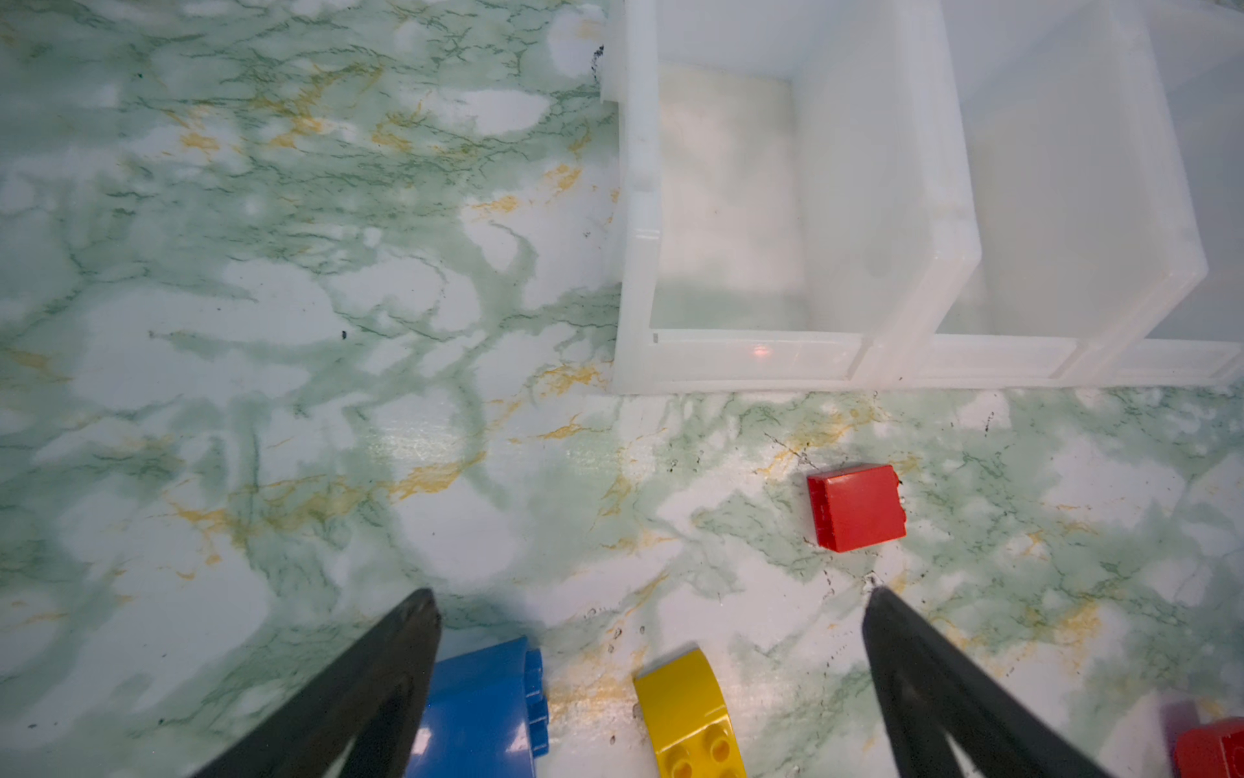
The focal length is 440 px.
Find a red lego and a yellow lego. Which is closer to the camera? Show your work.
Red lego: at (857, 509), depth: about 20.4 cm
Yellow lego: at (680, 692), depth: about 17.8 cm
Depths: 17.8 < 20.4
Closer: yellow lego
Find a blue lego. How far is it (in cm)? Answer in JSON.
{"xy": [481, 733], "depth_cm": 14.4}
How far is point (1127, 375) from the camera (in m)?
0.23
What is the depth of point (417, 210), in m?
0.20
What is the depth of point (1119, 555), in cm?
25.3
